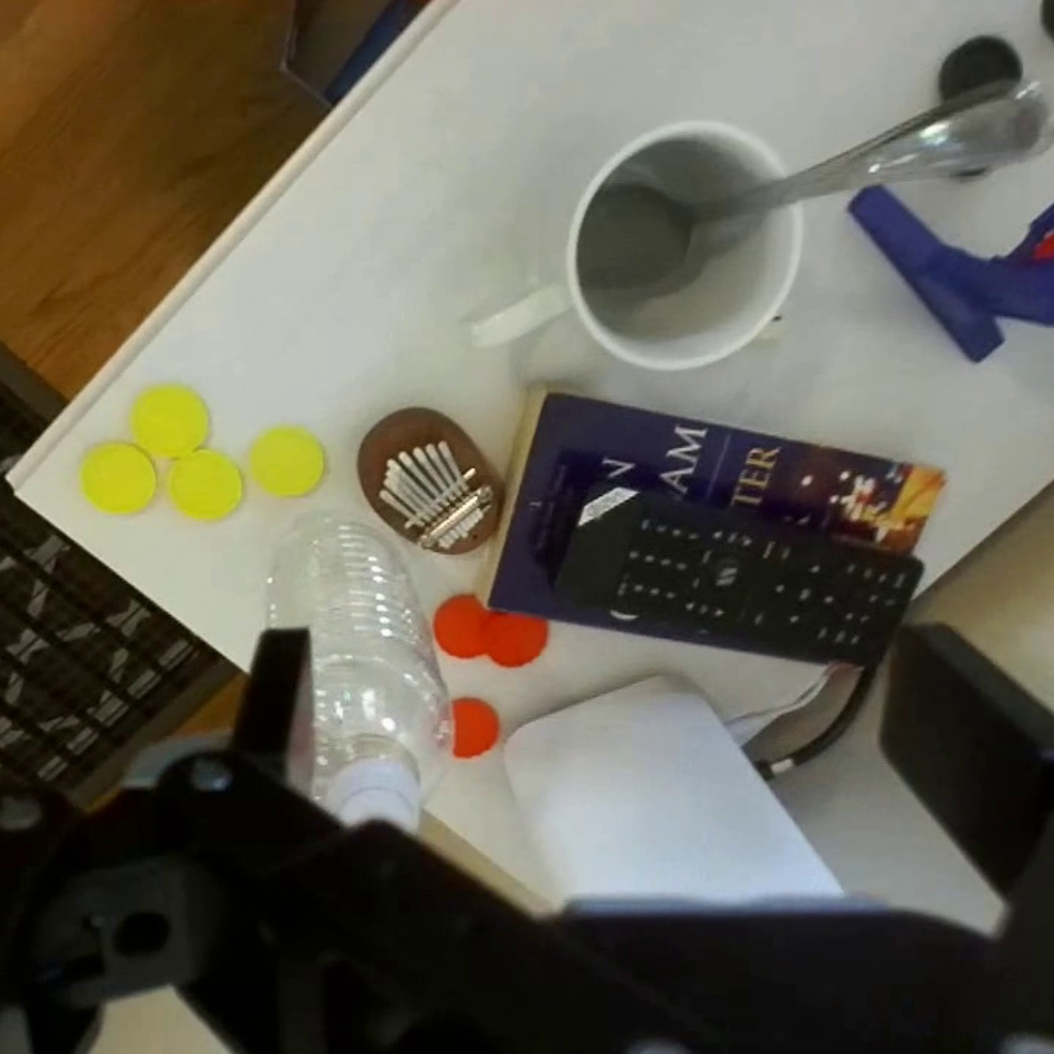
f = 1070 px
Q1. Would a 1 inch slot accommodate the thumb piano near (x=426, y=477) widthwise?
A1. no

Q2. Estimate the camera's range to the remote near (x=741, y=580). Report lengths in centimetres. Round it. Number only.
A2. 46

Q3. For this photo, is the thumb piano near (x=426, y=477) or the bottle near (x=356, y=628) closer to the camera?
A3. bottle

